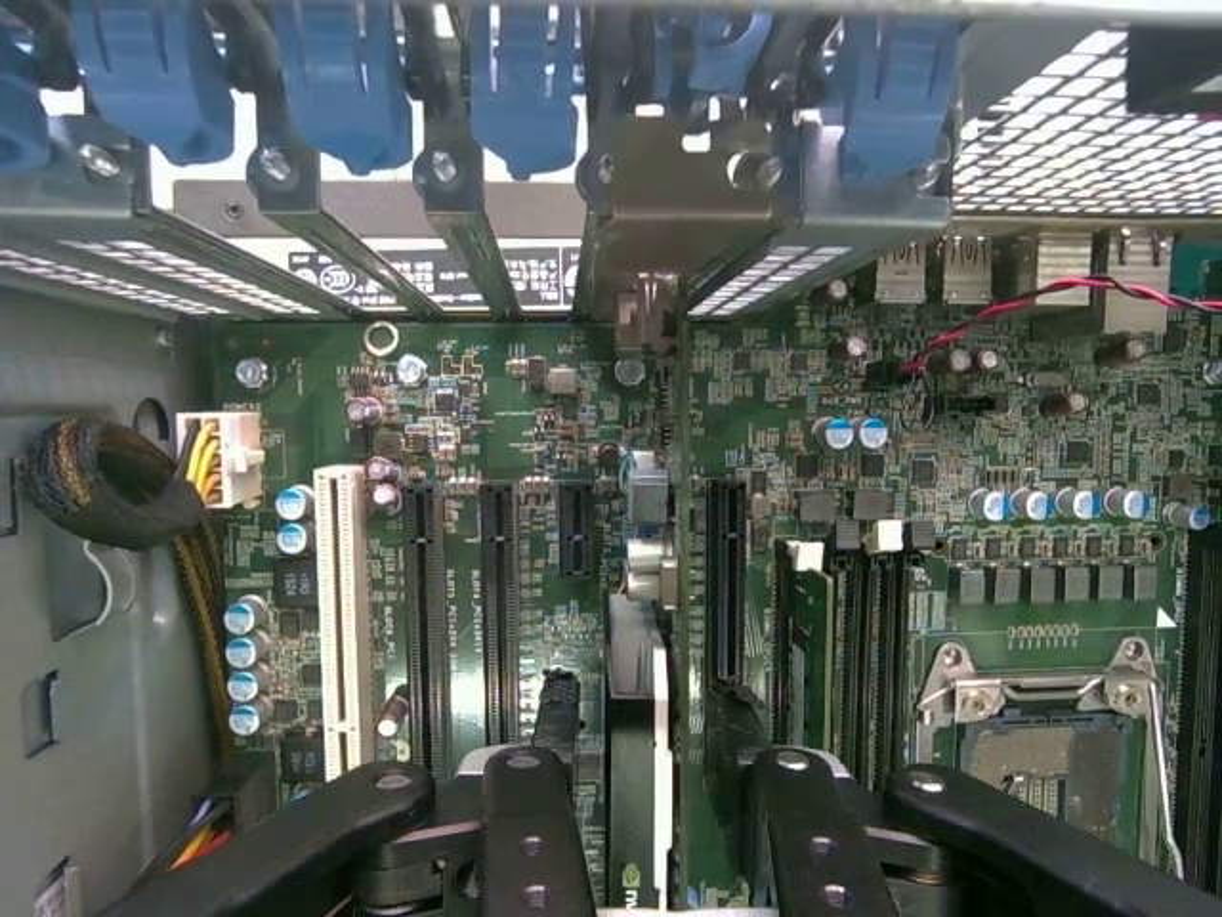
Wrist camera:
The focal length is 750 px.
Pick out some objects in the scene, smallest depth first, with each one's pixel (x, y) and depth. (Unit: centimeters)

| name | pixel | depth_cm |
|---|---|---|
| blue plastic clip | [342, 63] | 7.5 |
| blue plastic clip | [155, 71] | 7.6 |
| blue plastic clip | [892, 81] | 8.1 |
| blue plastic clip | [524, 111] | 8.1 |
| blue plastic clip | [722, 65] | 8.4 |
| white power connector | [241, 455] | 18.3 |
| white PCI slot | [350, 711] | 19.4 |
| blue silver capacitor | [294, 503] | 19.5 |
| blue silver capacitor | [294, 537] | 19.5 |
| blue silver capacitor | [241, 652] | 19.6 |
| blue silver capacitor | [247, 614] | 19.6 |
| blue silver capacitor | [245, 719] | 19.7 |
| black PCIe slot | [726, 499] | 20.1 |
| black PCIe slot | [422, 522] | 20.2 |
| black PCIe slot | [575, 499] | 20.4 |
| black PCIe slot | [497, 501] | 20.5 |
| green motherboard | [980, 570] | 21.2 |
| black PCIe slot | [1213, 715] | 22.1 |

